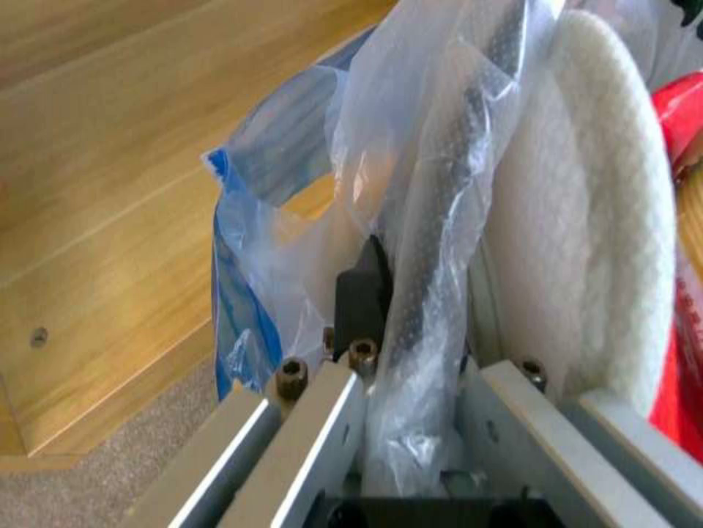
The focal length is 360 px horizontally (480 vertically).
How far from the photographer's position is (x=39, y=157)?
0.368m

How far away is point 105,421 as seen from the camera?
0.345 metres

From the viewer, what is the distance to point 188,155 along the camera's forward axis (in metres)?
0.394

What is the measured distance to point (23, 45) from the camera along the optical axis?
1.332ft

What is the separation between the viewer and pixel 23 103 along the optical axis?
385mm

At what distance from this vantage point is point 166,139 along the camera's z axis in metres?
0.395

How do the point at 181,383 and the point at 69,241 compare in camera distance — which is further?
the point at 181,383

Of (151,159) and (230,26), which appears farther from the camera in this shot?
(230,26)

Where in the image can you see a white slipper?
(586, 219)

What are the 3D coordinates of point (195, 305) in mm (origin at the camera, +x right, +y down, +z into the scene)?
(-150, 27, 346)

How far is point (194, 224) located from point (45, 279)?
137 mm

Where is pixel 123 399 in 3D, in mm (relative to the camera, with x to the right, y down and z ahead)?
(-216, 94, 338)

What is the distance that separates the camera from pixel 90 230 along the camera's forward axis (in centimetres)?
35.3

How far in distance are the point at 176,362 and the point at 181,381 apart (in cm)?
5.2

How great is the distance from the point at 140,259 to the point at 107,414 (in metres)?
0.114

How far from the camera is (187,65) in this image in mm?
429

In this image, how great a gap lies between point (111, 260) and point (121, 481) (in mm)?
173
